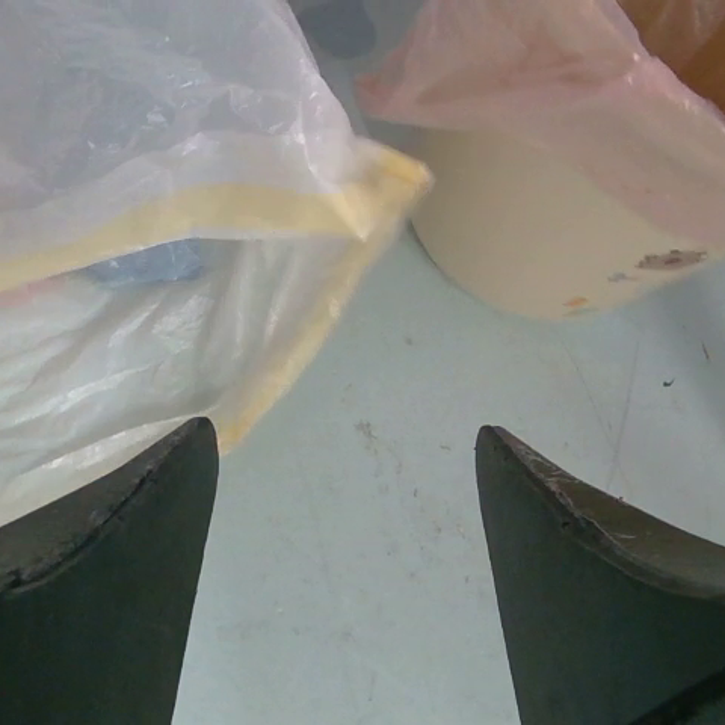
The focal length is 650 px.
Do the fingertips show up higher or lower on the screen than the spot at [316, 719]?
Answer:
higher
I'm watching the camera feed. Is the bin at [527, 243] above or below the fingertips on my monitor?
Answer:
above
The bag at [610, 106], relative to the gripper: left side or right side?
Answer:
right
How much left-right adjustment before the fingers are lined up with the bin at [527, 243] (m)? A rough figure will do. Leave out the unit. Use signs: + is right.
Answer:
0.11
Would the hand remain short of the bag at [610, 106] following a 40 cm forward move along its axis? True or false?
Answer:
false
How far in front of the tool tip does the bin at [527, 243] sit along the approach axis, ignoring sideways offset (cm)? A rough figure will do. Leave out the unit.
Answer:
21
